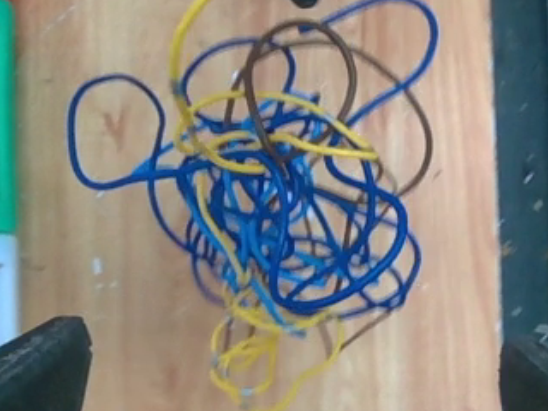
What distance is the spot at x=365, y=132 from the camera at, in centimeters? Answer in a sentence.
The scene depth at the spot at x=365, y=132 is 39.7 centimeters.
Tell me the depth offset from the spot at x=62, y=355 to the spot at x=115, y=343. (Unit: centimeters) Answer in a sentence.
Behind the spot at x=62, y=355, at a greater camera distance, sits the spot at x=115, y=343, by 25.4 centimeters.
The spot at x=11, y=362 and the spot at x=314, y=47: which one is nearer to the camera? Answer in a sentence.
Of the spot at x=11, y=362 and the spot at x=314, y=47, the one in front from the camera's view is the spot at x=11, y=362.
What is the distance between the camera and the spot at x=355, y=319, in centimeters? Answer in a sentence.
Looking through the camera, the spot at x=355, y=319 is about 38.2 centimeters away.
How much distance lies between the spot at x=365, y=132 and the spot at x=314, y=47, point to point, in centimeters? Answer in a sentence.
Between the spot at x=365, y=132 and the spot at x=314, y=47, the distance is 5.5 centimeters.
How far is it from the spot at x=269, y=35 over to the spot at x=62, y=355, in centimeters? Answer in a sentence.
The spot at x=62, y=355 lies at a distance from the spot at x=269, y=35 of about 29.4 centimeters.
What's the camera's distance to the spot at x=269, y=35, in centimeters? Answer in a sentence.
From where the picture was taken, the spot at x=269, y=35 is about 40.1 centimeters away.
